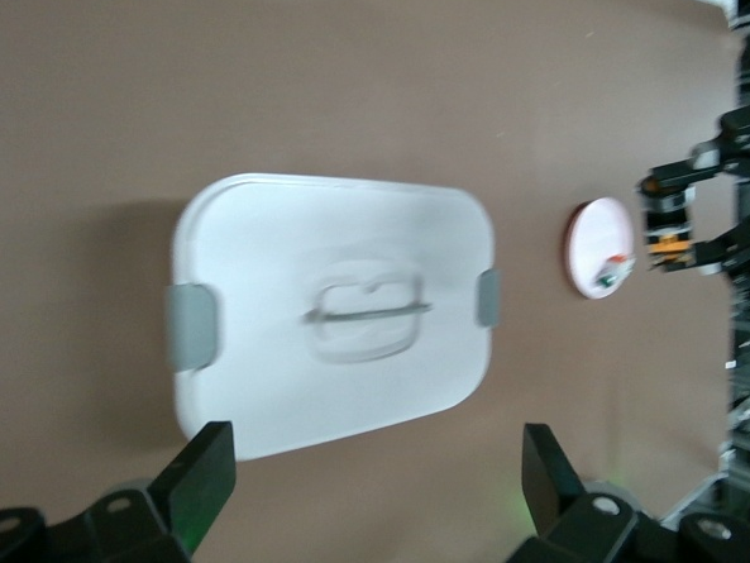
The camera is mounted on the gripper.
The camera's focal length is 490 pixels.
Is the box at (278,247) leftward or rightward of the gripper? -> Left!
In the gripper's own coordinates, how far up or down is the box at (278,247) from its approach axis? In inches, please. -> Move 2.2 in up.
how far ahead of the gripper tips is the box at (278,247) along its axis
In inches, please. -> I'd say 9.7 in.
